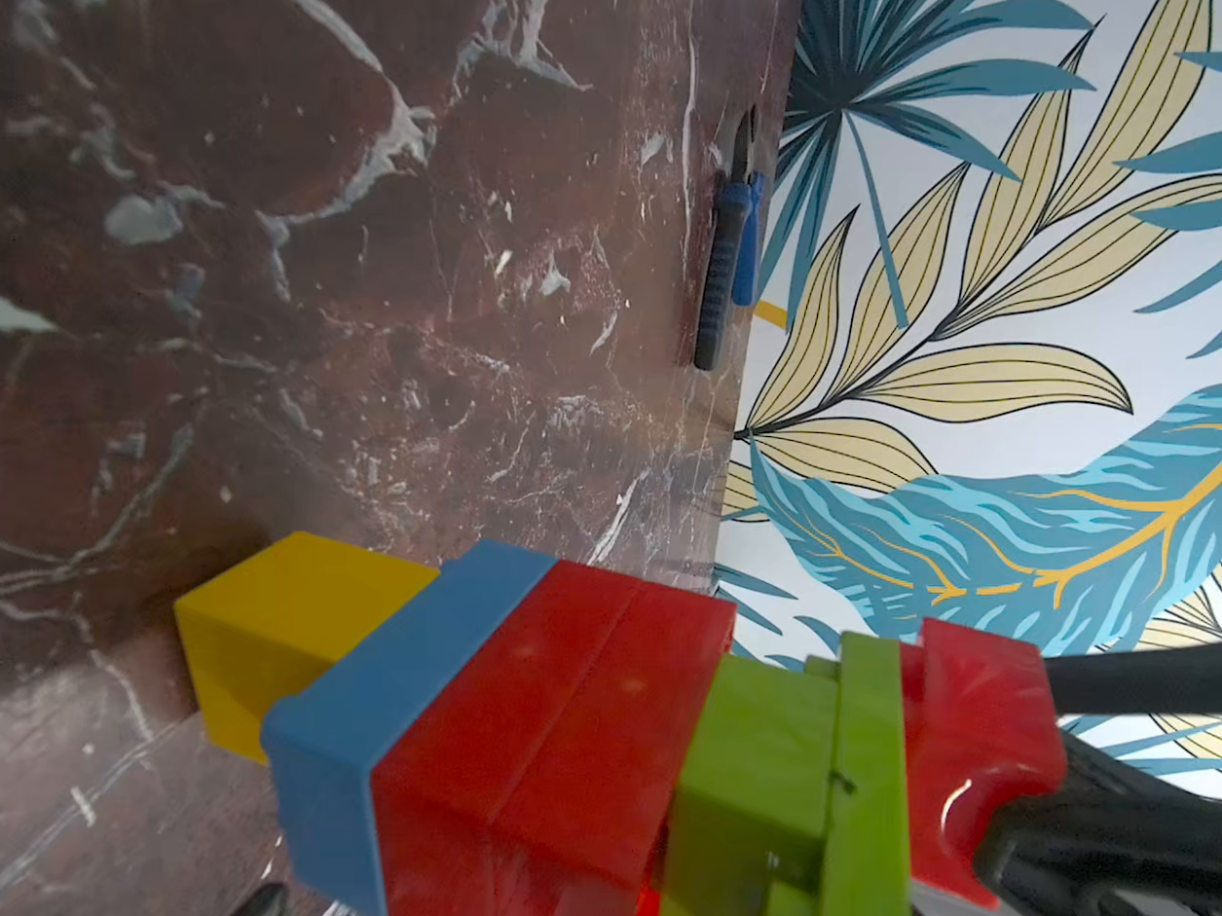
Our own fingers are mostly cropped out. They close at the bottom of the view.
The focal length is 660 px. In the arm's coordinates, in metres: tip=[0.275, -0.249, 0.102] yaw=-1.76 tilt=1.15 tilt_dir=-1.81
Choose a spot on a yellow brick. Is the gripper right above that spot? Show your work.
Yellow brick: at (287, 612)
Where the gripper would land: (569, 905)
Gap right in the image ≈ 0.016 m, ignoring height (the point only appears left of the landing spot because of the viewpoint)
Gap up in the image ≈ 0.019 m
Image right, in the arm's axes = (cos(yaw), sin(yaw)) = (cos(-1.76), sin(-1.76)) = (-0.188, -0.982)
Image up, in the arm's axes = (-sin(yaw), cos(yaw)) = (0.982, -0.188)
Move = gap right · image right + gap up · image up = 0.016 · (-0.188, -0.982) + 0.019 · (0.982, -0.188) = (0.016, -0.019) m
New position = tip + move = (0.275, -0.249) + (0.016, -0.019) = (0.291, -0.268) m
Distance to move = √(0.016² + (-0.019)²) = 0.025 m
Lined up (within 0.02 m)? 0.025 ≥ 0.02, so no
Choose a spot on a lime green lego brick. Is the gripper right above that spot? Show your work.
Lime green lego brick: at (748, 815)
Where the gripper would land: (569, 905)
Gap right in the image ≈ 0.008 m
Gap up in the image ≈ 0.019 m
Image right, in the arm's axes = (cos(yaw), sin(yaw)) = (cos(-1.76), sin(-1.76)) = (-0.188, -0.982)
Image up, in the arm's axes = (-sin(yaw), cos(yaw)) = (0.982, -0.188)
Move = gap right · image right + gap up · image up = 0.008 · (-0.188, -0.982) + 0.019 · (0.982, -0.188) = (0.017, -0.011) m
New position = tip + move = (0.275, -0.249) + (0.017, -0.011) = (0.292, -0.260) m
Distance to move = √(0.017² + (-0.011)²) = 0.02025 m
Lined up (within 0.02 m)? 0.02025 ≥ 0.02, so no
